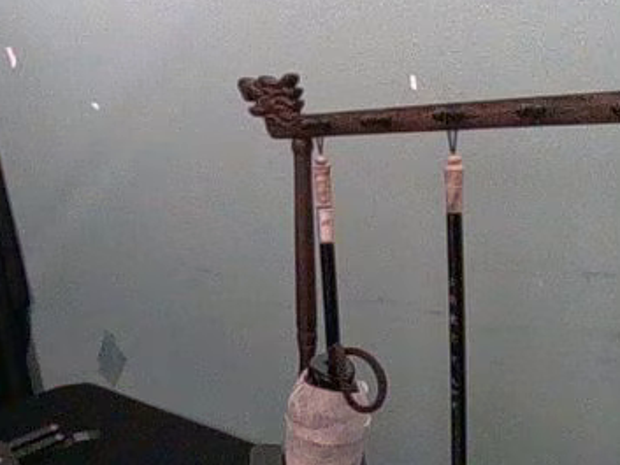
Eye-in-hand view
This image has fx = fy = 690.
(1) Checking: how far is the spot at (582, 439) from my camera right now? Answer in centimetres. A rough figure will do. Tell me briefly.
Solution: From the viewpoint of this photo, the spot at (582, 439) is 50 centimetres away.
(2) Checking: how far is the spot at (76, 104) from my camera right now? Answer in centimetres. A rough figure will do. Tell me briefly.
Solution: From the viewpoint of this photo, the spot at (76, 104) is 83 centimetres away.
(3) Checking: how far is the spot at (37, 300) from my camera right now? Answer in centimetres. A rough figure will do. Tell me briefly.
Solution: From the viewpoint of this photo, the spot at (37, 300) is 99 centimetres away.
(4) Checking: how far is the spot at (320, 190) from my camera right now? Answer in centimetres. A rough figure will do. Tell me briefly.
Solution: From the viewpoint of this photo, the spot at (320, 190) is 40 centimetres away.
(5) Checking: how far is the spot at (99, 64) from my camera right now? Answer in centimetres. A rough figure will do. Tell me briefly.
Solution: From the viewpoint of this photo, the spot at (99, 64) is 79 centimetres away.
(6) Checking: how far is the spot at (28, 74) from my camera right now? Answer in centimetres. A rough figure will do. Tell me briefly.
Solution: From the viewpoint of this photo, the spot at (28, 74) is 89 centimetres away.
